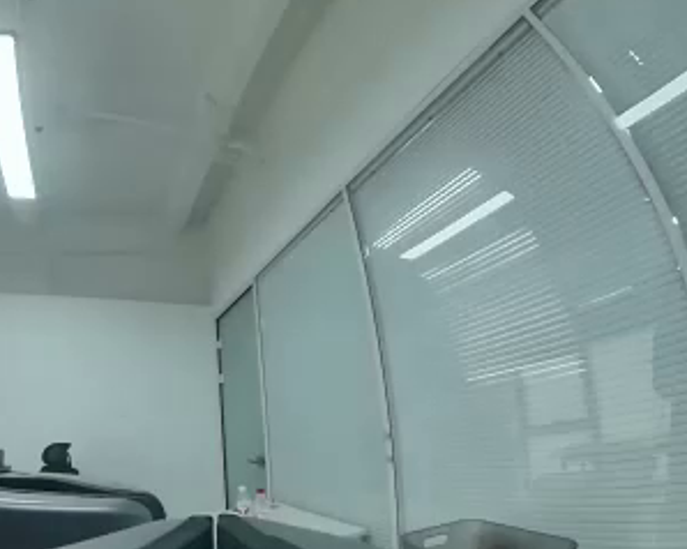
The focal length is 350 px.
Prompt: Can you tell me whether pixel (x=160, y=337) or pixel (x=63, y=372) is closer to the camera?
Response: Pixel (x=63, y=372)

Prompt: By what amount is pixel (x=199, y=439) deeper than pixel (x=510, y=324)?
Response: 1.51 meters

Prompt: Please tell me the depth of pixel (x=14, y=264) as seen from the camera.
Response: 2.26 meters

Prompt: Quick one: depth of pixel (x=413, y=400)?
Response: 1.36 meters

